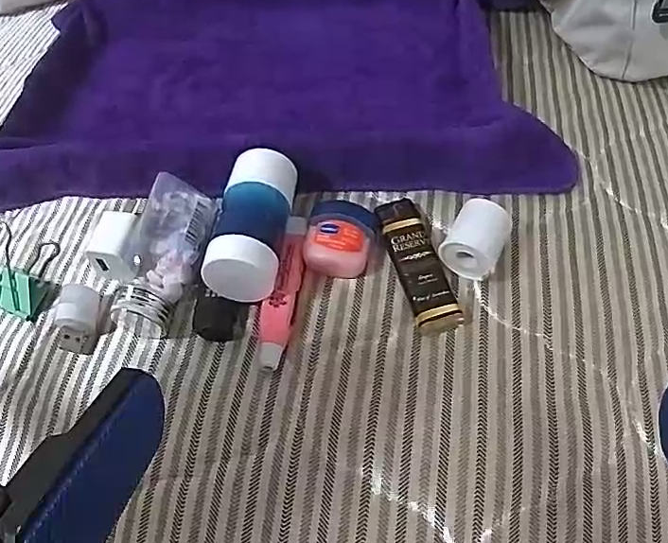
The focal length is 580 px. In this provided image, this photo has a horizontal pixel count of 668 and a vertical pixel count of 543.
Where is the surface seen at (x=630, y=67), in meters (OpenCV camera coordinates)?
(0.208, -0.142, 0.353)

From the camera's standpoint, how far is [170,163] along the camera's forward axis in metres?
0.321

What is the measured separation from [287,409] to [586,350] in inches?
5.73

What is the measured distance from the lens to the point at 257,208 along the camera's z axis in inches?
11.09

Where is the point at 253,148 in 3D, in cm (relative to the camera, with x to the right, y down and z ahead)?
(-4.5, -6.6, 31.2)

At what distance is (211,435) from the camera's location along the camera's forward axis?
259 millimetres

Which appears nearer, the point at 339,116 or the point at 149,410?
the point at 149,410

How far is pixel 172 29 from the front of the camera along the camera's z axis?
44.3cm

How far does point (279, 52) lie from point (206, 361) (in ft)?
0.799

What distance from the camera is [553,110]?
0.358 metres

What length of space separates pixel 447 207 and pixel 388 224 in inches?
1.50

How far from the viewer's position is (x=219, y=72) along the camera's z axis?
0.403 m

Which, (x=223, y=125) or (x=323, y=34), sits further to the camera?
(x=323, y=34)

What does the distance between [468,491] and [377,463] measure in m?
0.041

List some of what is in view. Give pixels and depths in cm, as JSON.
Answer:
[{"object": "purple towel", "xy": [270, 76], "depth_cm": 39.6}]

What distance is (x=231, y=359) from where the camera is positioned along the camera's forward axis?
0.282 metres

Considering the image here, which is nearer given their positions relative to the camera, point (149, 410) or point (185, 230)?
point (149, 410)

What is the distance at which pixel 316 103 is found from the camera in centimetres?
37.3
